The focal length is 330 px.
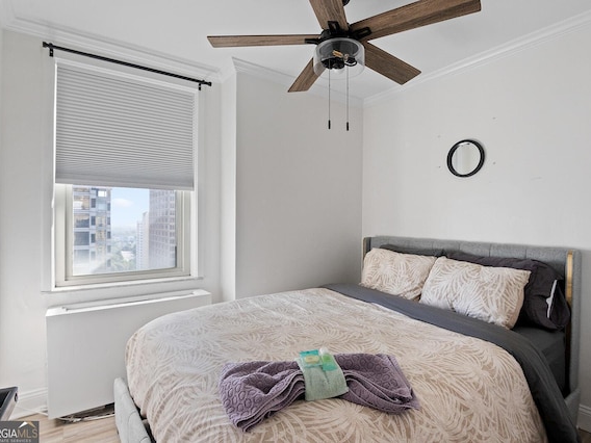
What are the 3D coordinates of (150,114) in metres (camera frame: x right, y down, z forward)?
(-1.19, -0.88, 2.77)

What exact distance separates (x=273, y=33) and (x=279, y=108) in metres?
0.75

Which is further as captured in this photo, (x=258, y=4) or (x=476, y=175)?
(x=476, y=175)

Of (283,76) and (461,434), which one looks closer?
(461,434)

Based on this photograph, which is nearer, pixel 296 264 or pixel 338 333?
pixel 338 333

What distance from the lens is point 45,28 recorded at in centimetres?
228

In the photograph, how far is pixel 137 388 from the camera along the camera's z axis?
1.60 metres

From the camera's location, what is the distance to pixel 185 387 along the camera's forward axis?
1.26 meters

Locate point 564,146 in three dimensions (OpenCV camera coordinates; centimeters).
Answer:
(178, -50, 213)

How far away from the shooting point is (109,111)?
260 cm

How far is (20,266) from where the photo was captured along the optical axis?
2.27 metres

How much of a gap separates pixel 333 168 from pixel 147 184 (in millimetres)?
1732

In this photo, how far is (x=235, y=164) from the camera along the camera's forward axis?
282cm

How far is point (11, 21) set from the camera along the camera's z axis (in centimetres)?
219

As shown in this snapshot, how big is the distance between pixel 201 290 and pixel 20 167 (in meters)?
1.54

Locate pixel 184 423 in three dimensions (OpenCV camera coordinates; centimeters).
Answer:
(-37, 68, 113)

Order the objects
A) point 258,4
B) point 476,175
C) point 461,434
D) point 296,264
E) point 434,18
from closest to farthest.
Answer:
point 461,434, point 434,18, point 258,4, point 476,175, point 296,264

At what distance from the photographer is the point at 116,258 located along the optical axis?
2714 millimetres

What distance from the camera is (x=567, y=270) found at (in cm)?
200

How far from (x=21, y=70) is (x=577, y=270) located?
381 centimetres

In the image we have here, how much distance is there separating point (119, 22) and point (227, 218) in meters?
1.59

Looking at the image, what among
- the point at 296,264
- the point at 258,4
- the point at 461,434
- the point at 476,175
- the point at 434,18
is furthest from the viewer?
the point at 296,264

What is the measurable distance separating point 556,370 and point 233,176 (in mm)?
2565
